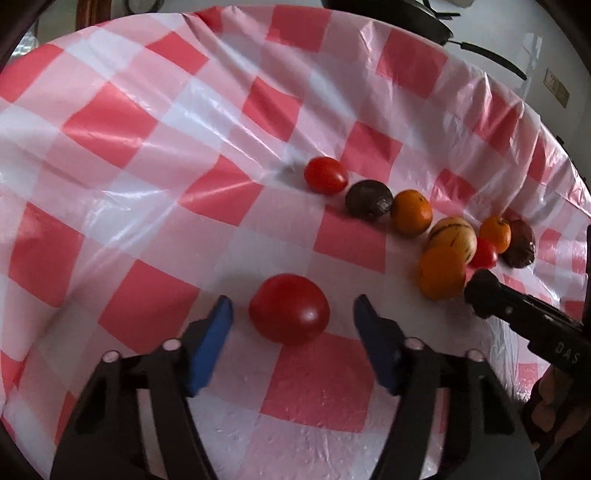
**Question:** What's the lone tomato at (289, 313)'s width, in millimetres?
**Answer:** 39

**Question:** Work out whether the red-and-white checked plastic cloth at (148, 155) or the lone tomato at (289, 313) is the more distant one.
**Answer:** red-and-white checked plastic cloth

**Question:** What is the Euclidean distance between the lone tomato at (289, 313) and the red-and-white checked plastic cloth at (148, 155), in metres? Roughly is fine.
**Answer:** 0.13

